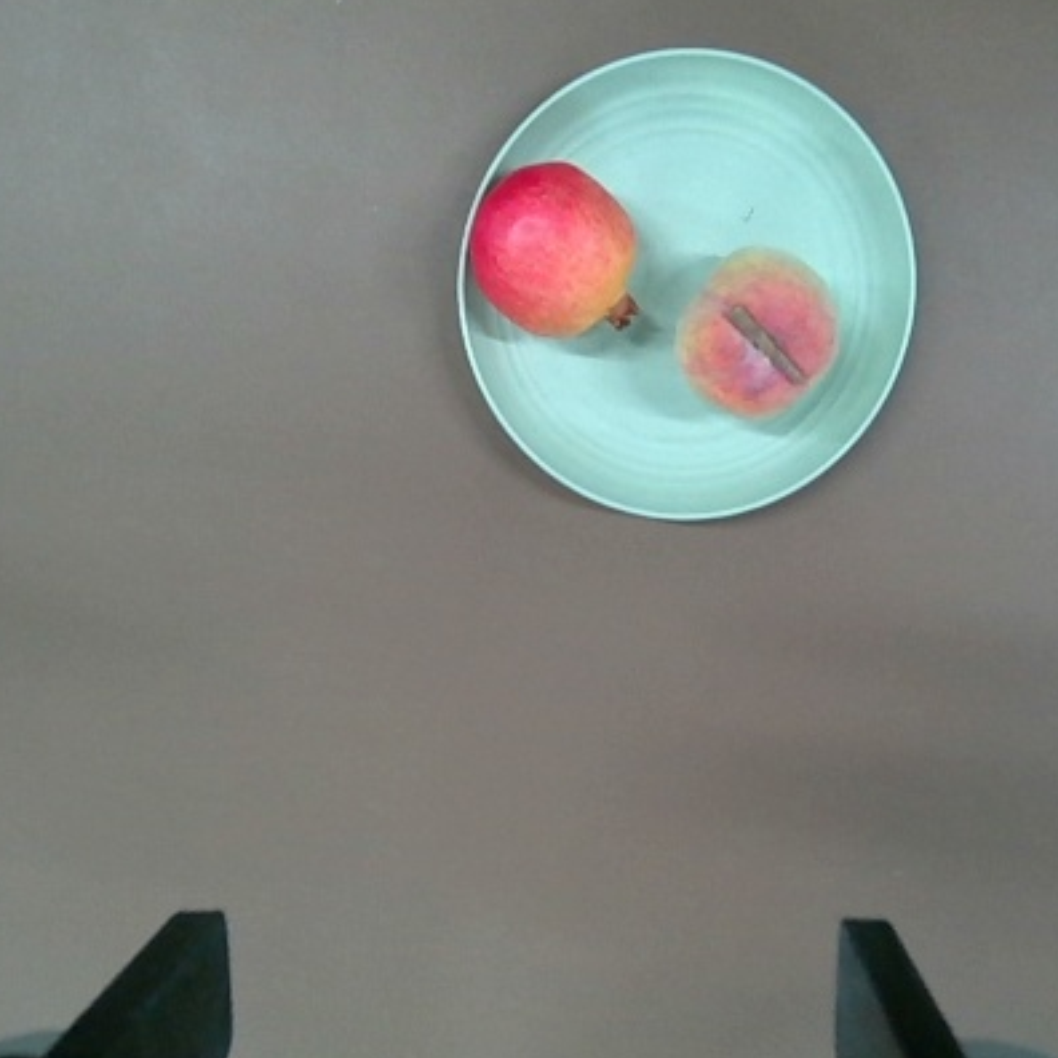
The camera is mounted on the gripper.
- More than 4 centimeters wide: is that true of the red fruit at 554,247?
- yes
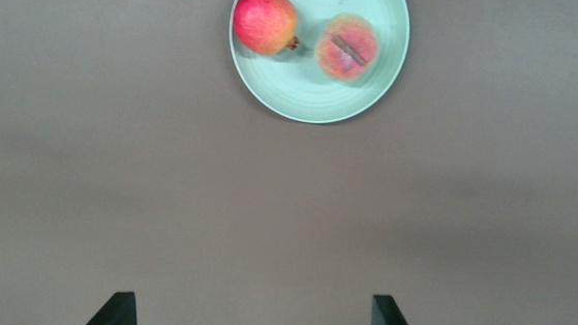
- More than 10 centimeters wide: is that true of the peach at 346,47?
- no
